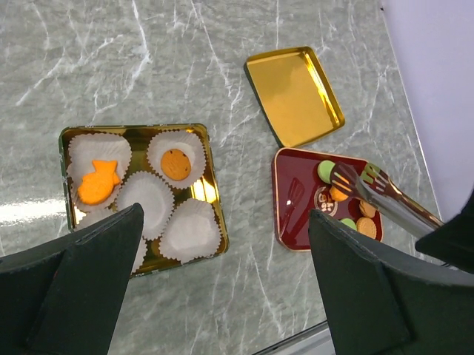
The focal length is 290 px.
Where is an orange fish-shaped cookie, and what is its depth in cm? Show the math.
Position in the image: (98, 185)
Endpoints: (86, 203), (113, 160)
Size in the image = √((113 − 86)² + (203 − 160)²) = 51 px
Physical size ≈ 5.8 cm
Depth = focal length × physical size / size in the image = 290 × 5.8 / 51 = 33.0 cm
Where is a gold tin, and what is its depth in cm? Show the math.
Position in the image: (289, 80)
Endpoints: (275, 51), (315, 139)
Size in the image = √((315 − 275)² + (139 − 51)²) = 97 px
Physical size ≈ 17.9 cm
Depth = focal length × physical size / size in the image = 290 × 17.9 / 97 = 53.5 cm
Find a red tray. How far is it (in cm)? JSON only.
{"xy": [295, 166], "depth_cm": 49.8}
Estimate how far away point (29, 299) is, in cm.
6.8
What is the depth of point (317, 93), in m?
0.568
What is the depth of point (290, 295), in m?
0.446
